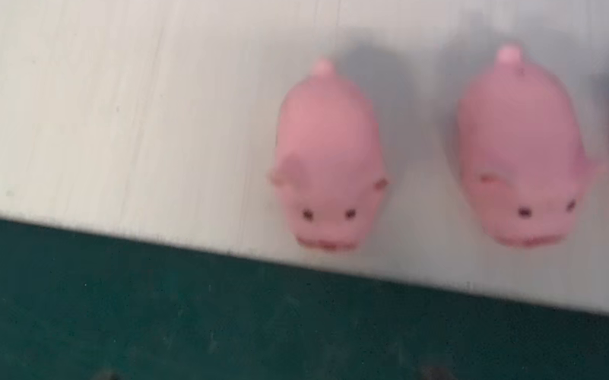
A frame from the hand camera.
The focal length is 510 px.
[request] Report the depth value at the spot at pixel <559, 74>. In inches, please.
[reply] 6.4
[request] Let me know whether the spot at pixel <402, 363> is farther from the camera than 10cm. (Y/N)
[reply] Y.
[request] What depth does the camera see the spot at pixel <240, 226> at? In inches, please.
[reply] 6.4
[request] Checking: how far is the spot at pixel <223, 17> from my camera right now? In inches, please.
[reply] 6.9
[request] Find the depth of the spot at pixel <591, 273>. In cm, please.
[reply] 15.5
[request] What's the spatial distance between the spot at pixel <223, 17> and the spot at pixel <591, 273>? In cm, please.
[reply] 13.4
